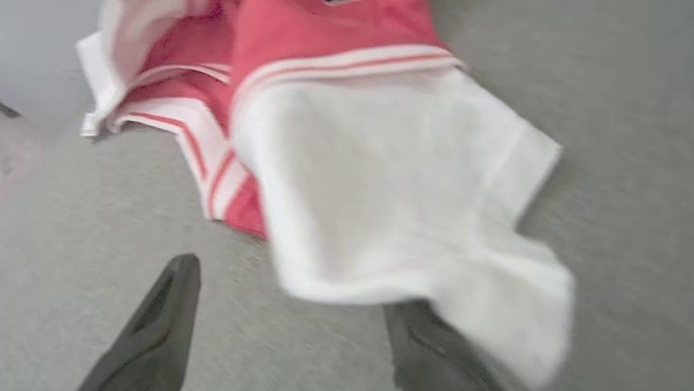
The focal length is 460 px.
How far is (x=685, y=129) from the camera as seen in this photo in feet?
0.517

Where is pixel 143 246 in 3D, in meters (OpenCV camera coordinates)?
(-0.096, 0.024, 0.207)

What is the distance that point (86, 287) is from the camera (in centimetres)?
20.5

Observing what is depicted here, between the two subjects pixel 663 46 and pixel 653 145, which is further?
pixel 663 46

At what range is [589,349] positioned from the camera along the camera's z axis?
0.127 meters

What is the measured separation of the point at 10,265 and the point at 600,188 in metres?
0.295

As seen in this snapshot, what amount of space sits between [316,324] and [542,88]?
120 millimetres

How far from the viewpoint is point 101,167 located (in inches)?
10.64

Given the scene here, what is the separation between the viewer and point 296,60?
0.168m

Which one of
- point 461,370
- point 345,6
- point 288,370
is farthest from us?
point 345,6

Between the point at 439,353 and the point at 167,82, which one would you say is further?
the point at 167,82

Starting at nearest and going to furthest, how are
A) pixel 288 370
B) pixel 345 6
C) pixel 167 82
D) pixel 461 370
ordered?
pixel 461 370
pixel 288 370
pixel 345 6
pixel 167 82

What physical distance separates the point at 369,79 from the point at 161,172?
130 mm

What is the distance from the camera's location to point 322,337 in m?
0.150

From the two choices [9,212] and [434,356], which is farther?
[9,212]

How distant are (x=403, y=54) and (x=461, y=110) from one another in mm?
30

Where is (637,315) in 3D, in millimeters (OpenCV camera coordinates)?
(77, 32, 129)

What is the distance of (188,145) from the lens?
0.233 meters

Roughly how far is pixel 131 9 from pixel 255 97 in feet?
0.509

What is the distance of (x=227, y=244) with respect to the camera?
18.9 centimetres

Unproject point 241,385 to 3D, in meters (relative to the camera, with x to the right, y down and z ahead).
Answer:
(-0.035, 0.064, 0.149)

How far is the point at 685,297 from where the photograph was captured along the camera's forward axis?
0.423 ft

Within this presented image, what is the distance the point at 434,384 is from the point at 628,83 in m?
0.145
